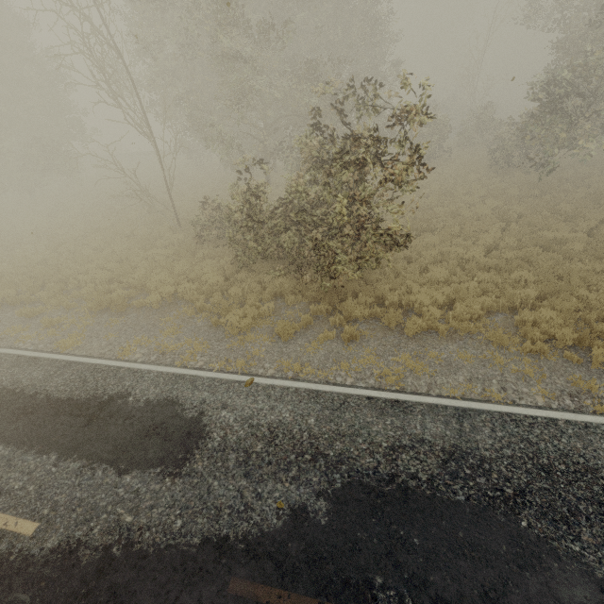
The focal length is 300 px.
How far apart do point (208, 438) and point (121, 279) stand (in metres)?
9.04

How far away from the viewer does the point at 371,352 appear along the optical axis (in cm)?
796

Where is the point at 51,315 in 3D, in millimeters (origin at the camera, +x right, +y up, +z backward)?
(-8919, -487, -10750)

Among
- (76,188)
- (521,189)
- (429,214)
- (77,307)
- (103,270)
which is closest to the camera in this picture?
(77,307)

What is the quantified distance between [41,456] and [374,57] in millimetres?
27706

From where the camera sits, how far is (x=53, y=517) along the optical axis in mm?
5117

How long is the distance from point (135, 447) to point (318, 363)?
4.35 metres

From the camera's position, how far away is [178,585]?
426 centimetres

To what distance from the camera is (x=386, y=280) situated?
33.6 feet

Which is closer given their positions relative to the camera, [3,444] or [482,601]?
[482,601]

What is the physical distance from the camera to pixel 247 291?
10.9 metres

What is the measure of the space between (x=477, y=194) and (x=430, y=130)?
9.14 meters

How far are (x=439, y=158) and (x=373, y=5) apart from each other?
10.7 meters

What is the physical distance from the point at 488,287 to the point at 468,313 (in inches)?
76.7

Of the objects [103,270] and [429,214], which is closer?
[103,270]

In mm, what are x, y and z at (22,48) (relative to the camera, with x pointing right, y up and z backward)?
(-18763, 16991, -20250)

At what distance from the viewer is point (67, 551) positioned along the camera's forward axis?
470 cm

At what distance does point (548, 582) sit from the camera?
3967 millimetres

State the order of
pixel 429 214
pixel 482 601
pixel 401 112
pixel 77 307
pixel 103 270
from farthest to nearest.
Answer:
pixel 429 214 → pixel 103 270 → pixel 77 307 → pixel 401 112 → pixel 482 601

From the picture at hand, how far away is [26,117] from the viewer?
22750mm

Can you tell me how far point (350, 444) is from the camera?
575 centimetres

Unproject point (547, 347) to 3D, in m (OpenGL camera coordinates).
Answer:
(5.84, -1.09, -7.18)

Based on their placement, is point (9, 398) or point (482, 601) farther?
point (9, 398)
